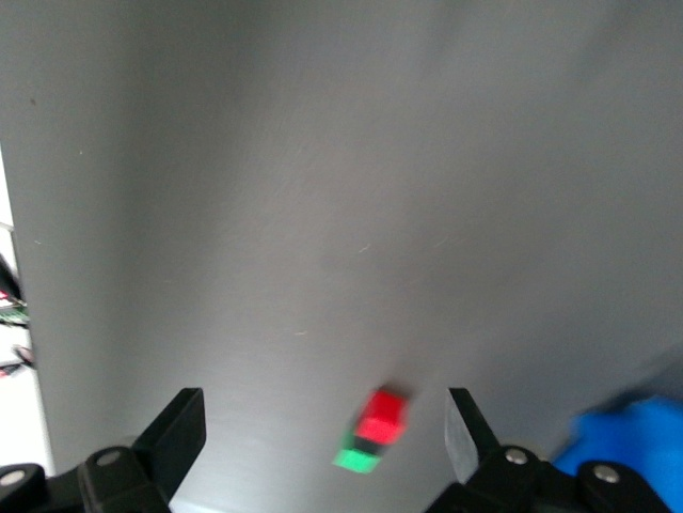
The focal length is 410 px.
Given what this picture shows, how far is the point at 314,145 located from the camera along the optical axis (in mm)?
309

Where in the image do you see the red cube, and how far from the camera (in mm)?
[382,417], 412 mm

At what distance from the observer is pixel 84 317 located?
17.53 inches

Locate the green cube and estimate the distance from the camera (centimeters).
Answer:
[358,461], 45.3 centimeters

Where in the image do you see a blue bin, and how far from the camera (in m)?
(630, 438), 0.347 m

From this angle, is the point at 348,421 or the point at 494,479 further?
the point at 348,421

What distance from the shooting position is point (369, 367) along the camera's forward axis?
42.5 centimetres

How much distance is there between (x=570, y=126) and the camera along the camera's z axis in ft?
0.905

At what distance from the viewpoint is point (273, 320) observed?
16.06 inches

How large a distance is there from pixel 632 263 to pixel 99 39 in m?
0.432

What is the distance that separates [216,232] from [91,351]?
248 mm

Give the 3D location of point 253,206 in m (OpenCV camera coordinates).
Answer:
(-0.075, -0.043, 0.344)

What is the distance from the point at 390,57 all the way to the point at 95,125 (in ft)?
0.774

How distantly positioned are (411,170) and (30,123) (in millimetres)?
309

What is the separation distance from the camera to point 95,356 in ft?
1.566

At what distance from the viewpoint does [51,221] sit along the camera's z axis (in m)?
0.382

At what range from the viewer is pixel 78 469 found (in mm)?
103

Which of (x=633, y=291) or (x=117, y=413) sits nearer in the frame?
(x=633, y=291)

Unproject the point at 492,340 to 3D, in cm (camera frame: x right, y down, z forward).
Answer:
(13.8, 7.6, 38.2)

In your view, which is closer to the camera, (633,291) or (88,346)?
(633,291)
